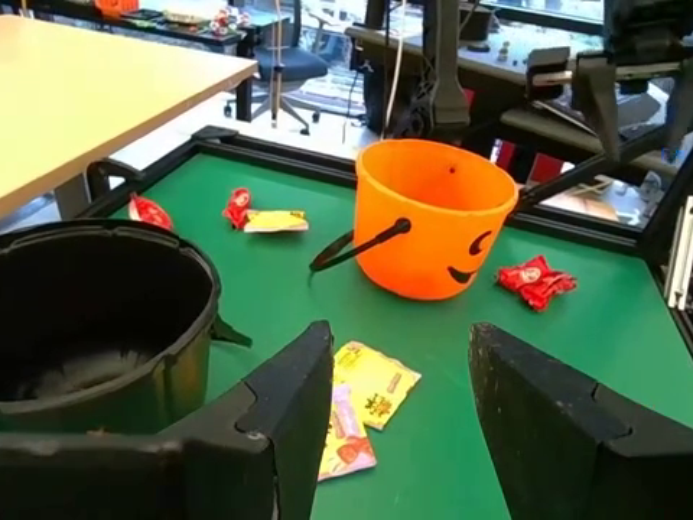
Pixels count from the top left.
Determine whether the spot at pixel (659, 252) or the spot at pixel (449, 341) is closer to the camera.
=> The closer one is the spot at pixel (449, 341).
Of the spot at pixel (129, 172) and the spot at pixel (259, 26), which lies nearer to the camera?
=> The spot at pixel (129, 172) is in front.
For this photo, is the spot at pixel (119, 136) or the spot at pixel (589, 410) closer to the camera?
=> Closer: the spot at pixel (589, 410)
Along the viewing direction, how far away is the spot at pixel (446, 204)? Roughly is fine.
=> About 60 cm.
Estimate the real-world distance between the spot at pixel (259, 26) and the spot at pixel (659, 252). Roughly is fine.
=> 191 cm or so.
